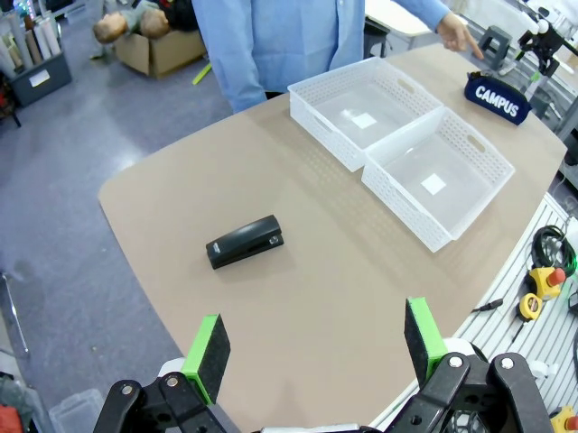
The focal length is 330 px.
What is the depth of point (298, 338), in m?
0.453
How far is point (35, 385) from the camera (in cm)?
103.2
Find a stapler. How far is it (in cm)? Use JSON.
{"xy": [245, 242], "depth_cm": 47.6}
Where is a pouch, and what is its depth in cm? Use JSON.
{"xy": [498, 98], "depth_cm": 77.6}
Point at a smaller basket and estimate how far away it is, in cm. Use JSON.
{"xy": [358, 114], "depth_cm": 70.7}
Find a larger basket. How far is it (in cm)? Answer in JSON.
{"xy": [440, 177], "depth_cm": 63.8}
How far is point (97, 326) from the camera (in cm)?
124.5
